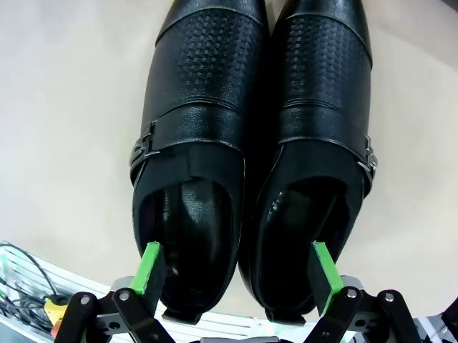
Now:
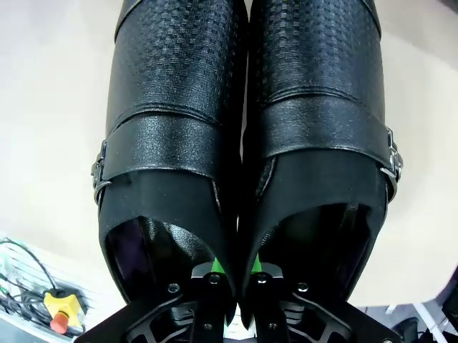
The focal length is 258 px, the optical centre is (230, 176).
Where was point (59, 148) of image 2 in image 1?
[66, 153]
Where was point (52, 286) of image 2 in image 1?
[53, 292]
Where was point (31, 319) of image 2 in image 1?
[29, 323]
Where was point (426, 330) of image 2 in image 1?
[426, 337]
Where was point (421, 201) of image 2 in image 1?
[439, 215]
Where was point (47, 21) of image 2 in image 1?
[56, 13]
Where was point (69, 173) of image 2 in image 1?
[77, 180]
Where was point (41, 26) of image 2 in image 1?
[49, 19]
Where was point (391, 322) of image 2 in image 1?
hidden
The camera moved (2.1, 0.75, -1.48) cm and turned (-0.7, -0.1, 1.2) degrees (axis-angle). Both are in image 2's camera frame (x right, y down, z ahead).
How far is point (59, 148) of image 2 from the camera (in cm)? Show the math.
Match in image 1: (66, 153)
Lens distortion: too large to triangulate
Depth ≈ 23.2 cm
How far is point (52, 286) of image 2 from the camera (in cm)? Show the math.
Match in image 1: (53, 292)
Lens distortion: too large to triangulate
Depth ≈ 47.5 cm
